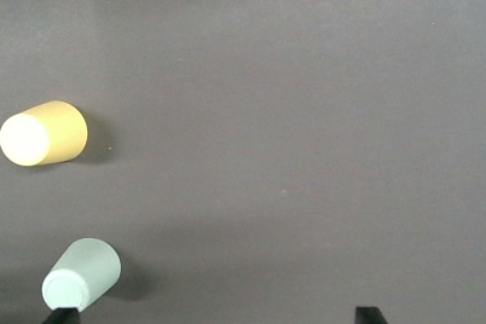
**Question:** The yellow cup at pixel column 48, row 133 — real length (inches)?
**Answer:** 4.0 inches

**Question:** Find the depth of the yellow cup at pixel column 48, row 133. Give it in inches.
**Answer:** 20.1 inches

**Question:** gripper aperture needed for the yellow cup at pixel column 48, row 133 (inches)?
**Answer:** 2.6 inches

